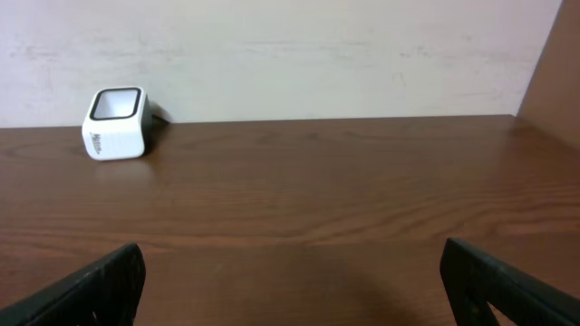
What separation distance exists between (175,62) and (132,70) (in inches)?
3.18

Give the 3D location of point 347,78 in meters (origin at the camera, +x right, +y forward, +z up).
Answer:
(0.115, 0.562, 0.160)

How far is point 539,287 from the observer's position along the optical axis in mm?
62

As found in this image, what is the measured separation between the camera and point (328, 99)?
1.902ft

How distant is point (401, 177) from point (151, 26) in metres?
0.477

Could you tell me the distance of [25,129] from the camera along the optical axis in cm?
57.2

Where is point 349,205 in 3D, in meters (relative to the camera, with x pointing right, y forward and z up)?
(0.078, 0.373, -0.055)

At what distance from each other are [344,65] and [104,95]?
0.424 meters

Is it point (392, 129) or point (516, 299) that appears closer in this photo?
point (516, 299)

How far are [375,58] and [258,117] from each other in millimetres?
249

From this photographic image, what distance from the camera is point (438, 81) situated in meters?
0.585

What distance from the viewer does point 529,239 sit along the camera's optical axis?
323 millimetres

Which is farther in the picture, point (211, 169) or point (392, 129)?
point (392, 129)

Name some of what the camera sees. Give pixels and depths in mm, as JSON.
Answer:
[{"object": "scanner", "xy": [115, 124], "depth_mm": 446}]

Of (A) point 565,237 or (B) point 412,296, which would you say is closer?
(B) point 412,296

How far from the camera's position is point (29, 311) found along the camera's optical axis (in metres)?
0.059

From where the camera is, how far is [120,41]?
50.9 cm

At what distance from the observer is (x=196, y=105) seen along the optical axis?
0.573 meters
